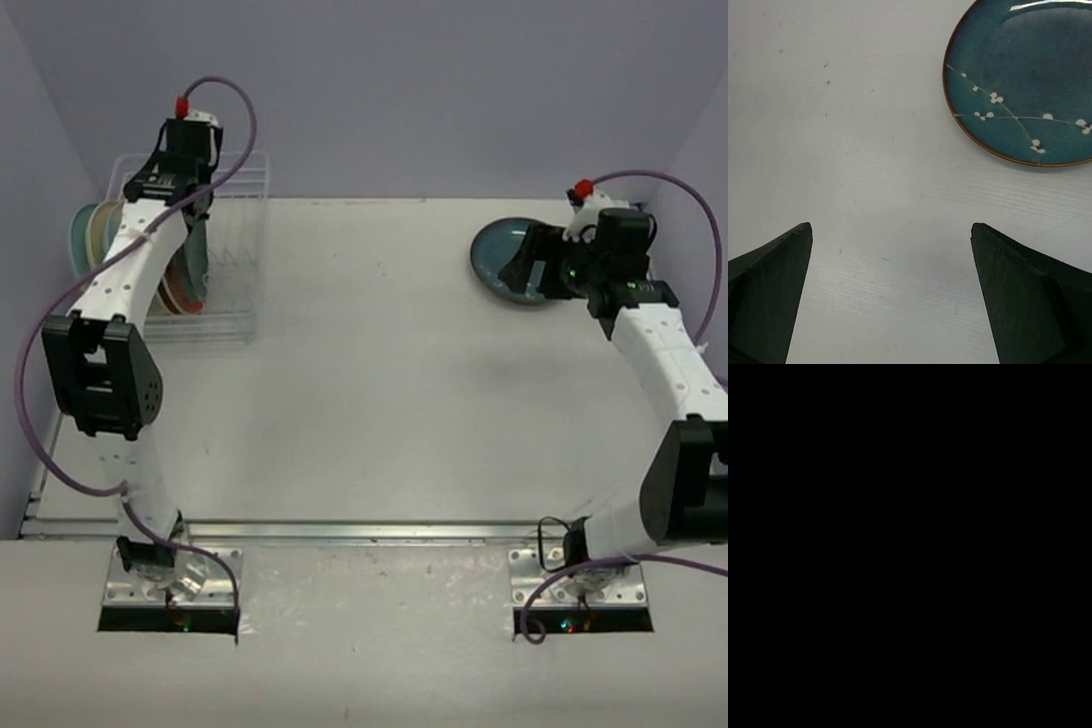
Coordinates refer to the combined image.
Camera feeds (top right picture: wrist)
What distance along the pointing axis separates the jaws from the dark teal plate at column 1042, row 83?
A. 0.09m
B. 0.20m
B.
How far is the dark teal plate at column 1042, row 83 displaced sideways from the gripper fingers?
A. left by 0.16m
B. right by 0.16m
B.
